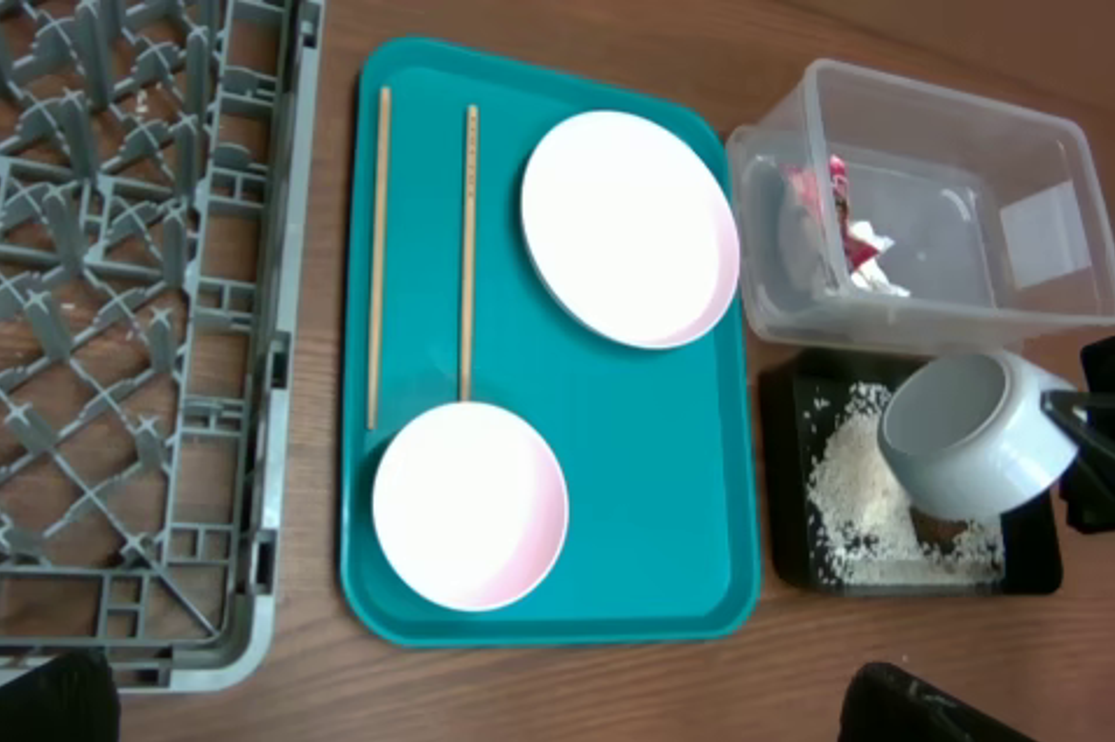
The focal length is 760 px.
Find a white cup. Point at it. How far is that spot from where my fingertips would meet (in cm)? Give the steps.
Where the fingertips would meet: at (474, 690), depth ≈ 9.5 cm
White cup: at (976, 451), depth ≈ 45.0 cm
Forward = object depth - fingertip depth = 45.0 - 9.5 = 35.5 cm
Right of the fingertips ≈ 29.6 cm
Down from the fingertips ≈ -1.6 cm
Straight-line distance = √(forward² + right² + down²) = √(35.5² + 29.6² + (-1.6)²) = 46.2 cm
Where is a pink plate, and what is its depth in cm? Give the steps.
Pixel: (472, 491)
Opposite edges: (471, 402), (471, 610)
Span in the image = 610 - 402 = 208 px
True span ≈ 12.1 cm
Depth = focal length × true span / span in the image = 760 × 12.1 / 208 = 44.2 cm
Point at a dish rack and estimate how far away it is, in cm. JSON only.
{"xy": [22, 164], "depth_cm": 41.4}
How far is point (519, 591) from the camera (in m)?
0.441
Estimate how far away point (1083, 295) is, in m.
0.641
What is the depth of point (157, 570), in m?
0.396
